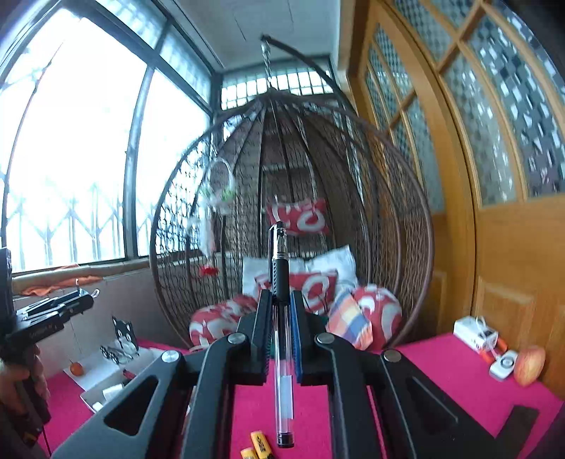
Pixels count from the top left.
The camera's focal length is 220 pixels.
> what depth is the spot at pixel (x=315, y=201) at
(in cm) Roughly is fine. Reply in plain English.
The camera's distance to the spot at pixel (x=315, y=201) comes out to 109 centimeters.
> I'd like the distance from the camera to the spot at pixel (x=412, y=220). (in cm) Roughly is fine. Reply in plain English.
The spot at pixel (x=412, y=220) lies at roughly 66 centimeters from the camera.
> How far back from the lens is the spot at pixel (x=379, y=225)? (in cm) Roughly is fine. Reply in plain English.
Seen from the camera, the spot at pixel (x=379, y=225) lies at a depth of 94 centimeters.
> Can you tell me which is farther away, the spot at pixel (x=274, y=63) or the spot at pixel (x=310, y=193)? Reply in plain English.
Out of the spot at pixel (x=274, y=63) and the spot at pixel (x=310, y=193), the one further from the camera is the spot at pixel (x=274, y=63).
> how far is it the spot at pixel (x=379, y=225) to the spot at pixel (x=230, y=91)
(in cm) Roughly is fine. Reply in plain English.
The vector from the spot at pixel (x=379, y=225) to the spot at pixel (x=230, y=91) has a length of 198 centimeters.
> Which sits closer to the camera, the spot at pixel (x=183, y=206) or the spot at pixel (x=230, y=91), in this frame? Reply in plain English.
Looking at the spot at pixel (x=183, y=206) and the spot at pixel (x=230, y=91), what sits nearer the lens is the spot at pixel (x=183, y=206).
